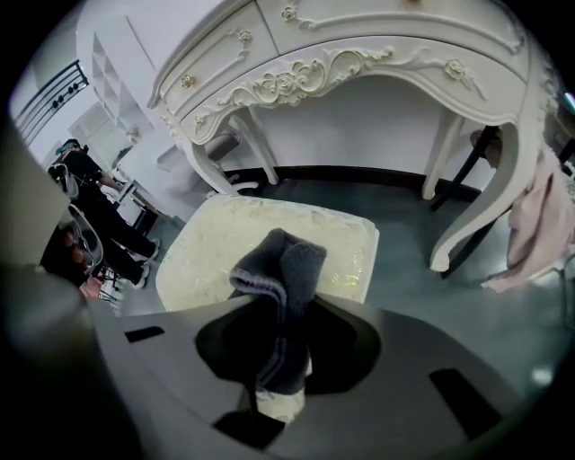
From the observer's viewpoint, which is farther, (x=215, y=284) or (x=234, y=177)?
(x=234, y=177)

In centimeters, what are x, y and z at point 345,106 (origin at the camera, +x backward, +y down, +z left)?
(-43.8, -50.4, -22.9)

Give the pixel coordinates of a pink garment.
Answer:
(539, 225)

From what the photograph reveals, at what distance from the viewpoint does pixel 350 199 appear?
685 millimetres

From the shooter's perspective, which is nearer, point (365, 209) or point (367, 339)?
point (367, 339)

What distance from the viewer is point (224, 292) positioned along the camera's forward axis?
0.449ft

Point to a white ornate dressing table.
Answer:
(359, 54)

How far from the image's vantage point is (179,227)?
1128 mm

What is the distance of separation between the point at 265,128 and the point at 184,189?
0.536 m

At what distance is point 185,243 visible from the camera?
21.0 centimetres

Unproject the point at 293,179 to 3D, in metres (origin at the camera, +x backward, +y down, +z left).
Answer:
(-0.923, -0.330, -0.017)

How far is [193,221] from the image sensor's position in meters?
0.241

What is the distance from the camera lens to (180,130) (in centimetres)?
33.0

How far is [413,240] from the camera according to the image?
46.4 cm

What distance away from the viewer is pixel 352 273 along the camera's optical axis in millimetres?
121

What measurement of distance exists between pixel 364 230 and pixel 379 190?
680mm

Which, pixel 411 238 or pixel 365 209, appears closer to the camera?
pixel 411 238

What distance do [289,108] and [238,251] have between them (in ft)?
2.309

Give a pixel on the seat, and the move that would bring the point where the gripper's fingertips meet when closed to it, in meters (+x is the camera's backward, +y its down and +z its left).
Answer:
(211, 247), offset (-0.076, -0.021, 0.110)

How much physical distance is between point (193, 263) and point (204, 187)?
107.0 centimetres

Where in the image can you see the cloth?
[282,269]
